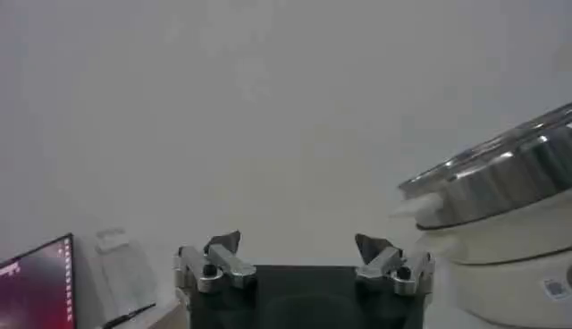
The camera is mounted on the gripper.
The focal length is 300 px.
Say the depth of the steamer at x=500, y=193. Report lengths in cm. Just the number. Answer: 33.9
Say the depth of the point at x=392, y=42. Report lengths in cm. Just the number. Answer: 73.2
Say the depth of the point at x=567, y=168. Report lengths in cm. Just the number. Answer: 30.8
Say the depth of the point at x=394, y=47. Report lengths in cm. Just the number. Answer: 73.1
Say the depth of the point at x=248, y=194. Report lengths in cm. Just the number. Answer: 69.0
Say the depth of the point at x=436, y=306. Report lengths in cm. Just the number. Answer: 51.8
